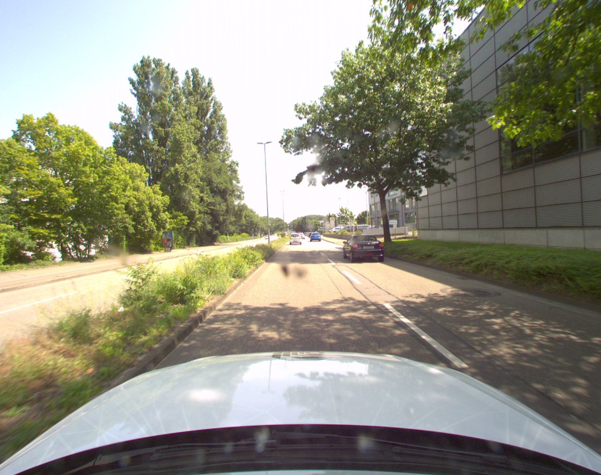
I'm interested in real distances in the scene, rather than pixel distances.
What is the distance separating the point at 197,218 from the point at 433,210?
3091 centimetres

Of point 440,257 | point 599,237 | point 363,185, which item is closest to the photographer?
point 440,257

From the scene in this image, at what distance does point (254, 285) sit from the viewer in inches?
373

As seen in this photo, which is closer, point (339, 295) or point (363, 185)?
point (339, 295)

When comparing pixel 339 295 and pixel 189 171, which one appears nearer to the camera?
pixel 339 295

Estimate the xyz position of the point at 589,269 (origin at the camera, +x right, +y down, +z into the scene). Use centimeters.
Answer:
(567, 61, 642)

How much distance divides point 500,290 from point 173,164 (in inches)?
1706

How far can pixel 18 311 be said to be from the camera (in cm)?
766

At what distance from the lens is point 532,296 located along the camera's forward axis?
7.19 meters

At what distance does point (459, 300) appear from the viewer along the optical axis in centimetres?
686

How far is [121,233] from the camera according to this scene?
28314mm

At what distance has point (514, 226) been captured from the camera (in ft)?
63.7

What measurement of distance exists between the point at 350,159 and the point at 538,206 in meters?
10.4

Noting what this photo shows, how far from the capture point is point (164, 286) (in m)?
6.26

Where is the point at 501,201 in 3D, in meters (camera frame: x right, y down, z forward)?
(12.74, -2.28, 20.55)

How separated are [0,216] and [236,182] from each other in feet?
149

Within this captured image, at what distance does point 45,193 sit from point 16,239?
238 inches

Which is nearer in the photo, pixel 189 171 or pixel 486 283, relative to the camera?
pixel 486 283

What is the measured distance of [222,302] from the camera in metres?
7.04

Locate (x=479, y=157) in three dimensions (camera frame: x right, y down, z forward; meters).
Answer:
(12.52, -5.54, 22.57)

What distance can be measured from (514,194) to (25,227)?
29.2 m

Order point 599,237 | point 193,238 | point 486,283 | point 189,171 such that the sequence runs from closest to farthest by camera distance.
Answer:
point 486,283, point 599,237, point 189,171, point 193,238

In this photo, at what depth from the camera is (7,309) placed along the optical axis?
7978 mm
